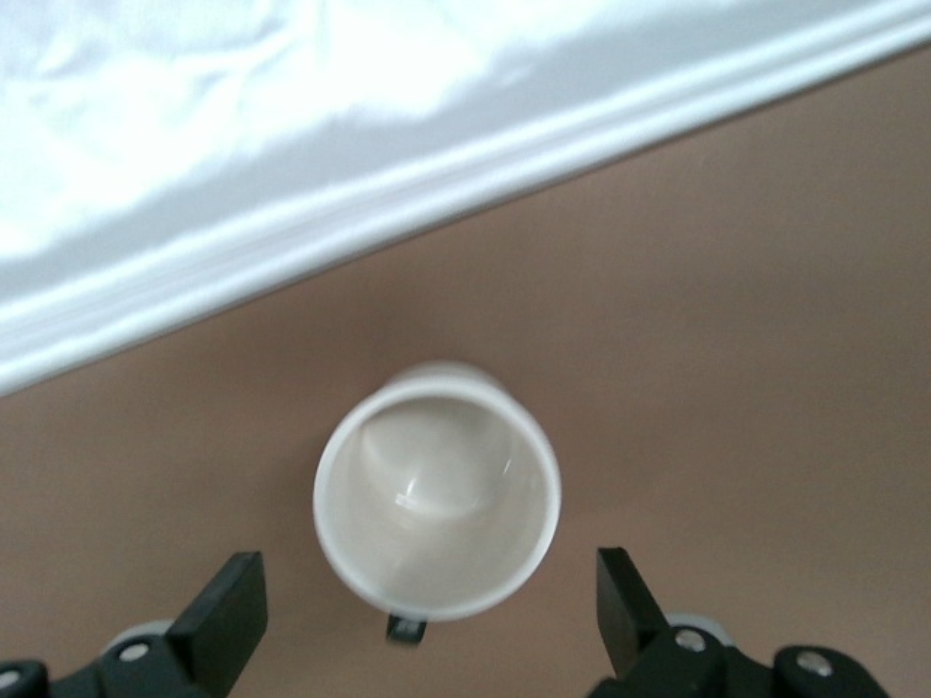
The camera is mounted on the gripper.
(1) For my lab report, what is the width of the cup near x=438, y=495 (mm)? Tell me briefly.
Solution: The span of the cup near x=438, y=495 from edge to edge is 111 millimetres.
